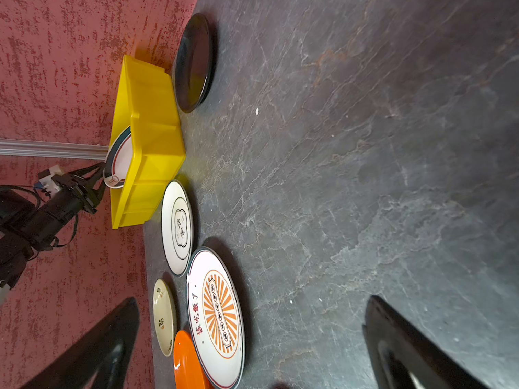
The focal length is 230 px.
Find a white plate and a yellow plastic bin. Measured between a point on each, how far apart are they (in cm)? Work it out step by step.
White plate: pixel (175, 208), depth ≈ 49.7 cm
Yellow plastic bin: pixel (146, 105), depth ≈ 45.3 cm
Difference in the image plane ≈ 19.9 cm
Depth difference = 49.7 − 45.3 = 4.4 cm
Straight-line distance = √(difference in the image plane² + depth difference²) = √(19.9² + 4.4²) = 20.4 cm
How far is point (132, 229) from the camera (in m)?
0.810
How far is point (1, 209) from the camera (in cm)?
43.2
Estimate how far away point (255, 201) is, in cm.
28.3
